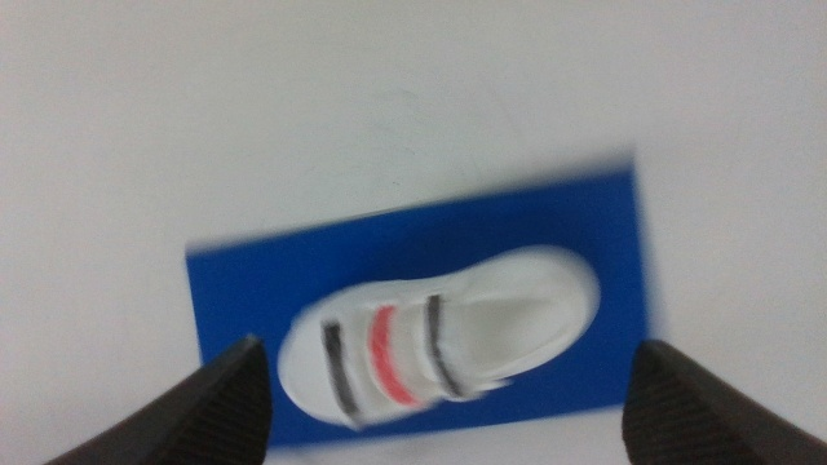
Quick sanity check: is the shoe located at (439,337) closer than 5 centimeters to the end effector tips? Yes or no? No.
